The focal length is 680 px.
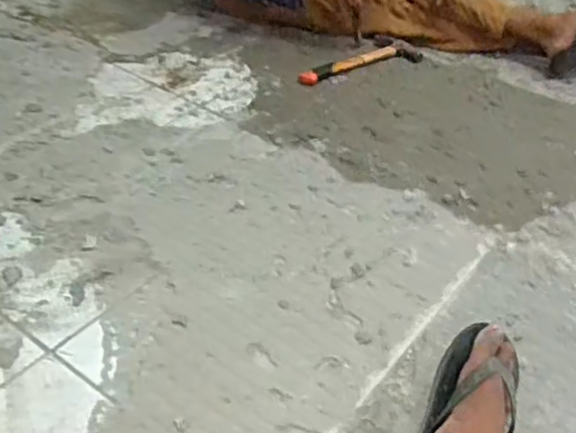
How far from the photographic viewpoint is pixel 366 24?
1.655 m

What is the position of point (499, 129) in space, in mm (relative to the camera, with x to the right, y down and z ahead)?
(439, -181, 1393)

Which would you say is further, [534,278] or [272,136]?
[272,136]

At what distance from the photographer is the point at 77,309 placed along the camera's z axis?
964 mm

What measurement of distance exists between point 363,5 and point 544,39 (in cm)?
43.8

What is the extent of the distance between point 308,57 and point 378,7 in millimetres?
238

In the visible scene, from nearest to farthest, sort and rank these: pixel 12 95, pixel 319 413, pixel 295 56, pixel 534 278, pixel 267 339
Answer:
pixel 319 413 < pixel 267 339 < pixel 534 278 < pixel 12 95 < pixel 295 56

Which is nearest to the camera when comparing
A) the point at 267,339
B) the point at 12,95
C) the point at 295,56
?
the point at 267,339

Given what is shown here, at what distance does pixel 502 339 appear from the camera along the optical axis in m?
0.836

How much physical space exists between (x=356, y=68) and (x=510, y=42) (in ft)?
1.274

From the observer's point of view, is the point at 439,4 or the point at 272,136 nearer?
the point at 272,136

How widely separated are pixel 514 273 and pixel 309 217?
0.345m

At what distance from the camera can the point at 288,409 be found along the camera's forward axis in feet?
2.785

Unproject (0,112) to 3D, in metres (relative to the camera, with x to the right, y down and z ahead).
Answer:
(-0.555, -0.201, 1.330)

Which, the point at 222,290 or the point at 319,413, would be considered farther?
the point at 222,290

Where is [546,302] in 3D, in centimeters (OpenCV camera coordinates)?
(39.0, 13.0, 100.8)

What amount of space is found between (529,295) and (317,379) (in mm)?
366

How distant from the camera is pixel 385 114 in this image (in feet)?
4.658

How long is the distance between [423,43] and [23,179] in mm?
978

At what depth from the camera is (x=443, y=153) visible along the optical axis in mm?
1318

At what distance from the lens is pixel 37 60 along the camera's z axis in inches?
59.39

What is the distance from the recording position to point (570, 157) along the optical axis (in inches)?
51.55

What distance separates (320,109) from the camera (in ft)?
4.620
